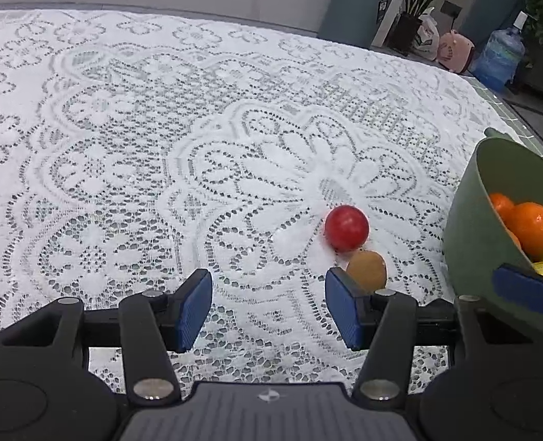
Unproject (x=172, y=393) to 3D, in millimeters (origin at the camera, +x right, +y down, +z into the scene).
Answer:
(-18, 31, 63)

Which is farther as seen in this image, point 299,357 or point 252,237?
point 252,237

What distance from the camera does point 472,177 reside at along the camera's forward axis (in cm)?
23.1

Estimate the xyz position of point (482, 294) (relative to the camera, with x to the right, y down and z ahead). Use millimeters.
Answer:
(137, 51, 221)

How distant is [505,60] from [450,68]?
1.448 ft

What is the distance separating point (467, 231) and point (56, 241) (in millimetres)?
255

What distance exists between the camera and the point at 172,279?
0.209 metres

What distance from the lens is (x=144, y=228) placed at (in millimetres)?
225

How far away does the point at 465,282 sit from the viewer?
23.7cm

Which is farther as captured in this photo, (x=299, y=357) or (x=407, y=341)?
(x=299, y=357)

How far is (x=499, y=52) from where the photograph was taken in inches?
78.56

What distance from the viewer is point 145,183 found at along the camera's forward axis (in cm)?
24.8

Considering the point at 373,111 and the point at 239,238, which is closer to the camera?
the point at 239,238

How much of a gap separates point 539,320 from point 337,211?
0.499 ft

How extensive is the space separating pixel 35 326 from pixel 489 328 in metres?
0.113

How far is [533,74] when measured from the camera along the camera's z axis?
87.59 inches

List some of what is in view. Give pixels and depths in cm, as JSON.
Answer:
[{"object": "red round fruit", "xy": [346, 227], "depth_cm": 24.7}, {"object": "grey bin", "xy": [362, 0], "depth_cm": 140.0}, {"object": "green bowl", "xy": [462, 211], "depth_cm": 24.1}, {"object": "brown kiwi", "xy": [366, 269], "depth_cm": 22.9}]

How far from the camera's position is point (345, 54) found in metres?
0.510
